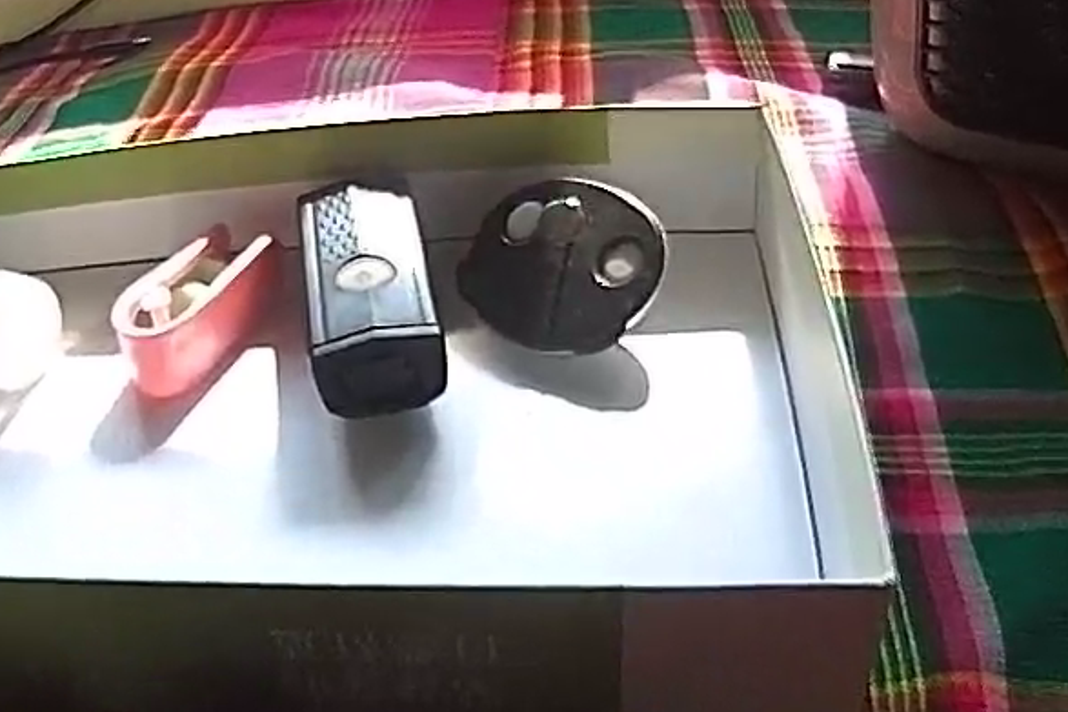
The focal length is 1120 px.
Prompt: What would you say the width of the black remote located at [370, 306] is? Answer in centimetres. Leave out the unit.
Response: 2.6

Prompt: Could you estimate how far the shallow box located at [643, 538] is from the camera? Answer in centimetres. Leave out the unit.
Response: 19.9

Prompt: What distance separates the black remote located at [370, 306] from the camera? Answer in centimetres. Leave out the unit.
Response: 22.4

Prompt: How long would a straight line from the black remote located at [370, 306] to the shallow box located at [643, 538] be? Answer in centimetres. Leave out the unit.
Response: 7.2

